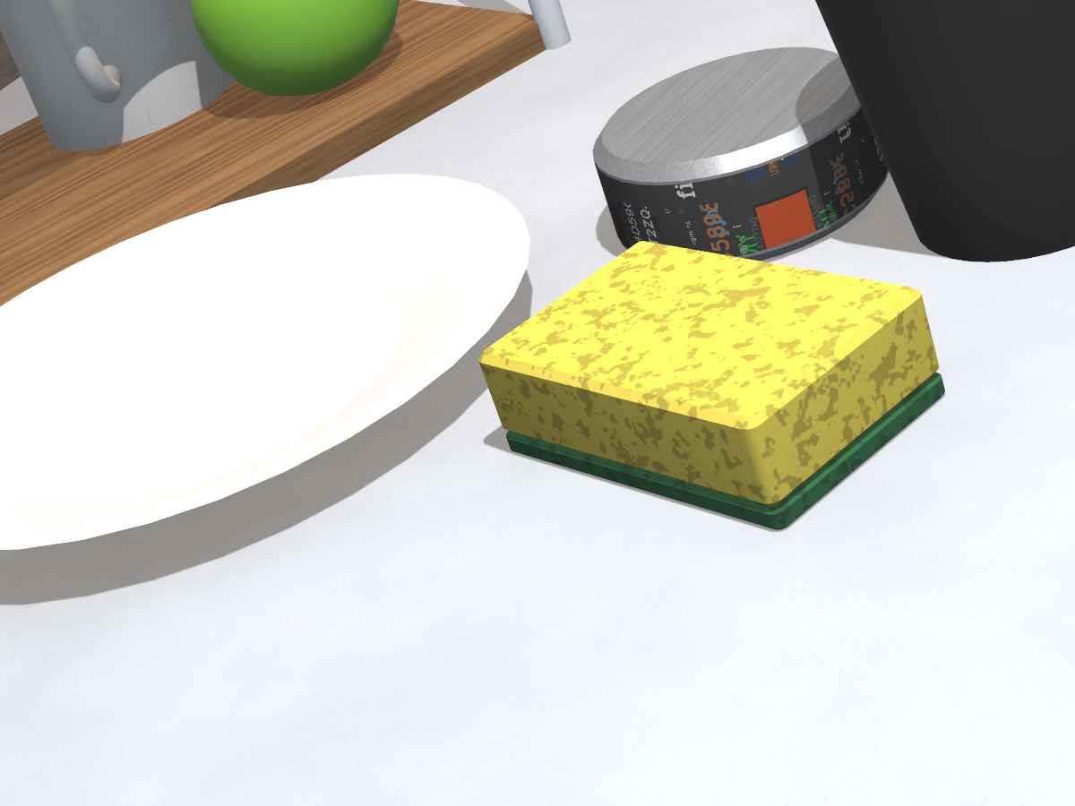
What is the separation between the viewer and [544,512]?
1.741 ft

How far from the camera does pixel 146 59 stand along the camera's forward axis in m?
0.847

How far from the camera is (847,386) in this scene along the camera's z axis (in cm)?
49.6

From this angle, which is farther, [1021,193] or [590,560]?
[1021,193]

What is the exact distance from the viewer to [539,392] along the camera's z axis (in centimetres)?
53.5

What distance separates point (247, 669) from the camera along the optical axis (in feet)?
1.671

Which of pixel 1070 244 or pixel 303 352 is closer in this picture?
pixel 1070 244

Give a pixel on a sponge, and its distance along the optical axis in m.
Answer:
[716, 379], 0.499 m

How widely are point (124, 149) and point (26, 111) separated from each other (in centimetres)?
15.3

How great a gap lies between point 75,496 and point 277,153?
0.720 ft

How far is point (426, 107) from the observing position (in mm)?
808

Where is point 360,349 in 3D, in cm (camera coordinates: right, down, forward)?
(-5.3, -1.6, 63.7)

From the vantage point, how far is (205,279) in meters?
0.710

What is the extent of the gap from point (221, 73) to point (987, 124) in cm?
41.7

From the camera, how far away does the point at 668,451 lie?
1.660ft

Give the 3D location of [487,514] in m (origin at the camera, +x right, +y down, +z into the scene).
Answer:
(-0.013, 0.028, 0.538)

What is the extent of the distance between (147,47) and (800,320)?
417 millimetres

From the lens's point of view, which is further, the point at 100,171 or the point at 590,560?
the point at 100,171
